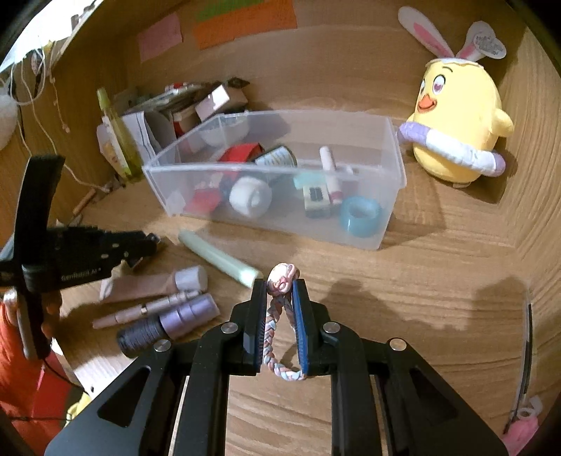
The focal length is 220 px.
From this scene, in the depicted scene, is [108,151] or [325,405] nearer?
[325,405]

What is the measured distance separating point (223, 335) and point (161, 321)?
0.092 m

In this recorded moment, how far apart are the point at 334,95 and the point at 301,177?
274 mm

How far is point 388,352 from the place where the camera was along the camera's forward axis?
0.062 m

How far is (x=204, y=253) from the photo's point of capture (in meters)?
0.193

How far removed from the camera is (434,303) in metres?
0.132

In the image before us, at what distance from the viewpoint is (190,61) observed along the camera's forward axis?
0.325 m

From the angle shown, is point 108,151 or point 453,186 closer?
point 453,186

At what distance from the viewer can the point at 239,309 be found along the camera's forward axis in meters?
0.095

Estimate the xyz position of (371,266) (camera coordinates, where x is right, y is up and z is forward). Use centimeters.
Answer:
(7.9, -2.8, 16.8)

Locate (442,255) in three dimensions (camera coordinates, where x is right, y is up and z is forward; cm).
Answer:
(15.6, -2.1, 15.9)

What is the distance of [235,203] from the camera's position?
0.202 meters

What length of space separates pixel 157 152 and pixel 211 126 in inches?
4.73

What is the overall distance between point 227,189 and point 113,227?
23.6 centimetres

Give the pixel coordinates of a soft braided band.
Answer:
[281, 323]

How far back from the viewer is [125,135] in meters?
0.314

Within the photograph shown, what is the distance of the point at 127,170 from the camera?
35.2 centimetres

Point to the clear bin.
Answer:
(274,175)

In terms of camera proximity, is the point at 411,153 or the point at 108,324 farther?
the point at 411,153
